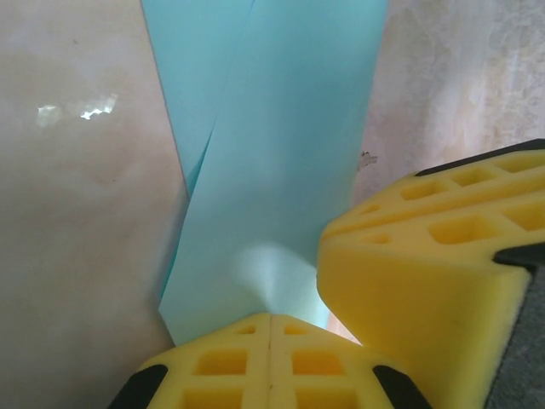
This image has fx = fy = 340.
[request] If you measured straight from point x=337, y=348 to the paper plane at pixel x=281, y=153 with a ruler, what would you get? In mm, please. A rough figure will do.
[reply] 48 mm
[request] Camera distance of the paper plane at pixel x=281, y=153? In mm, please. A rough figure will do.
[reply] 86 mm
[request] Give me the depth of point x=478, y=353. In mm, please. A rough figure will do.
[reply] 49 mm
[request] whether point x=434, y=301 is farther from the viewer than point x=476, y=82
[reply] no
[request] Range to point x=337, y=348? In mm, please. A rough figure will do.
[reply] 70 mm
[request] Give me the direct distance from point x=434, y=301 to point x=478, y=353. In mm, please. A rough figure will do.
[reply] 9 mm
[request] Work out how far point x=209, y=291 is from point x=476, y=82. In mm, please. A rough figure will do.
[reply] 182 mm
